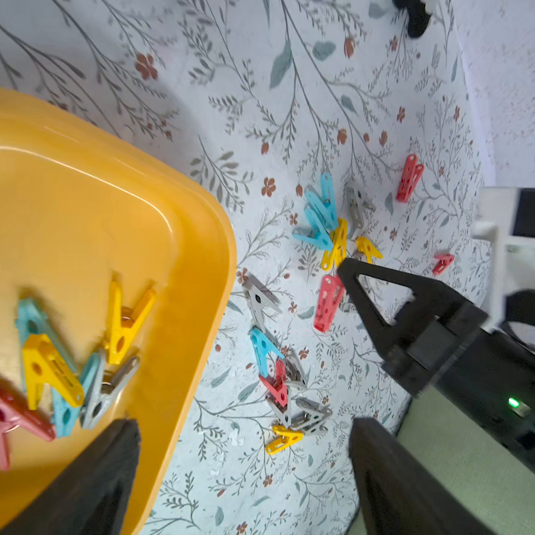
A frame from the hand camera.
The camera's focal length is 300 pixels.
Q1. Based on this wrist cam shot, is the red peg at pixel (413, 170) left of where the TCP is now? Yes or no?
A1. No

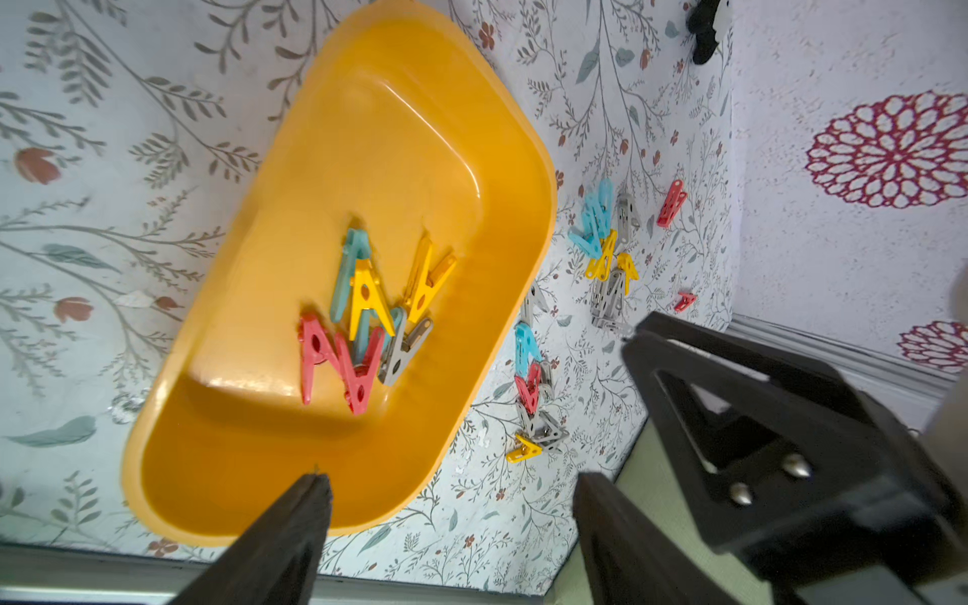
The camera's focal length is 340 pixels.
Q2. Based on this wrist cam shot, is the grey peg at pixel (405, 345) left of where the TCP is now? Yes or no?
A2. Yes

